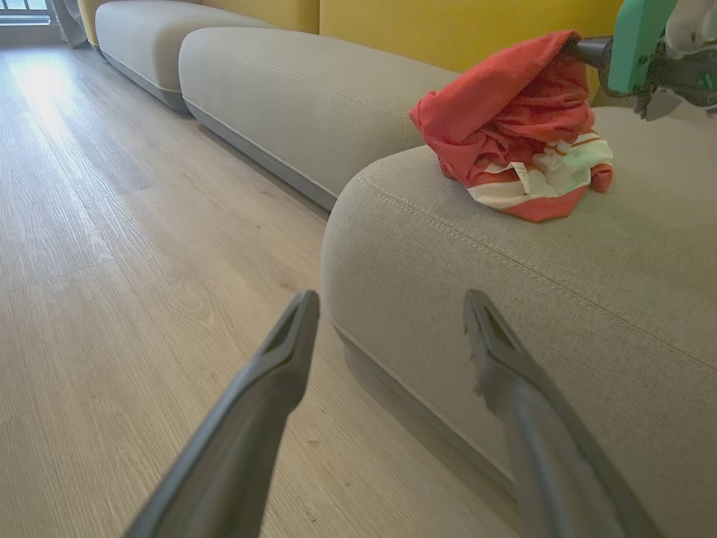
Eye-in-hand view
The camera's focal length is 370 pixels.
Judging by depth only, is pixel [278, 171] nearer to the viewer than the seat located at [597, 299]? No
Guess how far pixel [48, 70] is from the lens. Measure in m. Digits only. 2.057
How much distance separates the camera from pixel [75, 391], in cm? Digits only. 58.0
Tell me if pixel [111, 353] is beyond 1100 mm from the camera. No
